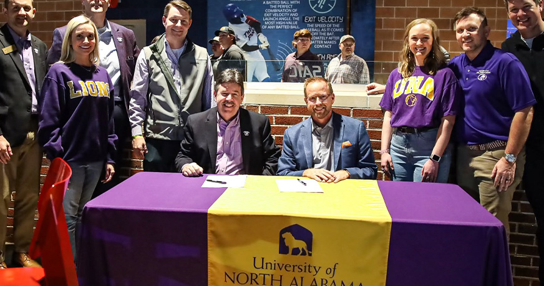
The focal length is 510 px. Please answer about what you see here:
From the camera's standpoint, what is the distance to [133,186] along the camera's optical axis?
2.36 meters

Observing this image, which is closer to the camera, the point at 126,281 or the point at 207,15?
the point at 126,281

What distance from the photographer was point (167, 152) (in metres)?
3.11

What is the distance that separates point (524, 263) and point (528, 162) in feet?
2.43

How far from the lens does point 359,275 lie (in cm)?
198

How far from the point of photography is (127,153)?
11.1ft

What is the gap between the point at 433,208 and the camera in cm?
209

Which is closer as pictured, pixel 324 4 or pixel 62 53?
pixel 62 53

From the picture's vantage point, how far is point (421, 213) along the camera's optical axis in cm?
203

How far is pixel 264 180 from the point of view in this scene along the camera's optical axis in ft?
8.35

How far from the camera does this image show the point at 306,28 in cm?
570

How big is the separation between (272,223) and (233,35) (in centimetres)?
400

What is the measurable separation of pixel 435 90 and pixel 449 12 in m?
3.27

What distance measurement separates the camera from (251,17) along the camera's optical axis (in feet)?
19.0

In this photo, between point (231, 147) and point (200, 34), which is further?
point (200, 34)

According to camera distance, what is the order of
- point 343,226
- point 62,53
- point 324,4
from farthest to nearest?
point 324,4
point 62,53
point 343,226

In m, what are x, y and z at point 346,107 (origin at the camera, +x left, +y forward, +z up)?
(-0.47, 3.28, 0.23)

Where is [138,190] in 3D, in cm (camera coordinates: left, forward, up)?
(60, 228, -22)

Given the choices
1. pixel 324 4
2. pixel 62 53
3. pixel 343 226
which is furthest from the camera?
pixel 324 4

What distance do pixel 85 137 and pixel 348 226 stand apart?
1.62 m

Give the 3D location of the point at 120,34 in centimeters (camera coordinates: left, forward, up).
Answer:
(97, 322, 70)

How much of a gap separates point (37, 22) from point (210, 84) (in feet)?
13.5

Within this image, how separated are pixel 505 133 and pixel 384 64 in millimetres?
790
